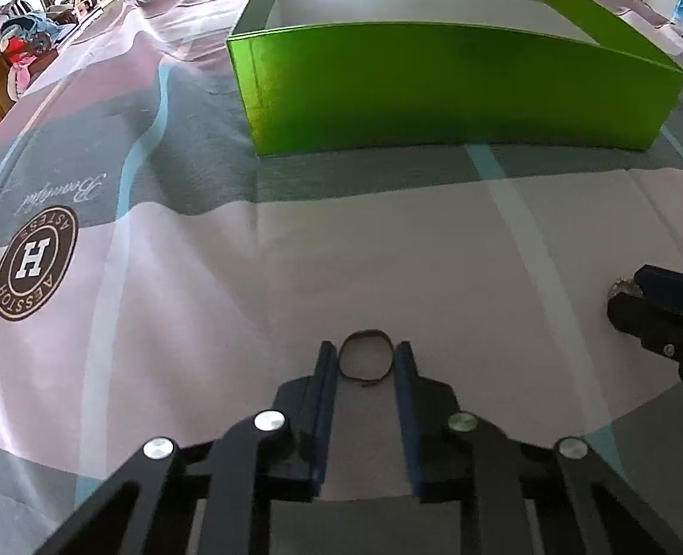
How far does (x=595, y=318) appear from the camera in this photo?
13.3 cm

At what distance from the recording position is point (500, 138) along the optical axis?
0.186 m

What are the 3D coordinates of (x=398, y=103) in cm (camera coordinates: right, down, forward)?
(2.7, -8.5, 16.4)

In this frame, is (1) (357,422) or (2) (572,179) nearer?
(1) (357,422)

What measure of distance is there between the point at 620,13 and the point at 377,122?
69.8 cm

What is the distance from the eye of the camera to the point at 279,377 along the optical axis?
130 millimetres

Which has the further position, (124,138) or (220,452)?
(124,138)

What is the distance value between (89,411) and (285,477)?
4.38 inches

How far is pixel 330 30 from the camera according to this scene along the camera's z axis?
12.8cm

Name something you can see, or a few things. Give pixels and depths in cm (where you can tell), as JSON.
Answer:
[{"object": "thin dark ring-shaped band", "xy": [364, 356]}, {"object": "open green box", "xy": [440, 78], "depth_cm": 15.1}]

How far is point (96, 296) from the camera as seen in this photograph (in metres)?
0.151

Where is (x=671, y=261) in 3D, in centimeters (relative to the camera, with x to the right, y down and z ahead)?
(18.5, -0.6, 14.3)

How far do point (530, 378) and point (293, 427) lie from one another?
0.303 feet

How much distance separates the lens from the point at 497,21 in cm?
26.7

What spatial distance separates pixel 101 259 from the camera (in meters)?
0.162

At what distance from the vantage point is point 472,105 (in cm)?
16.6

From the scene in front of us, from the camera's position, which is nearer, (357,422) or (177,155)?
(357,422)

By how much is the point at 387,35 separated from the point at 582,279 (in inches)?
5.53
